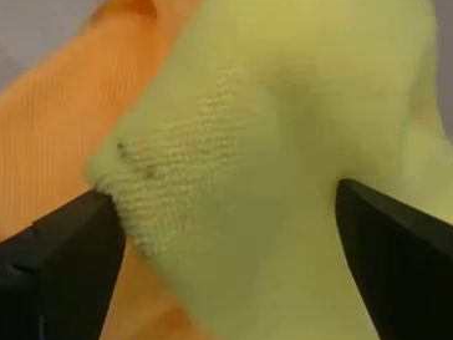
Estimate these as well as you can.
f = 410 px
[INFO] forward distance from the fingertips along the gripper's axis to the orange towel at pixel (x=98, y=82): 5.1 cm
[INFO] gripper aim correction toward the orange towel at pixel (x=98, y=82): 4.9 cm to the left, 1.7 cm up
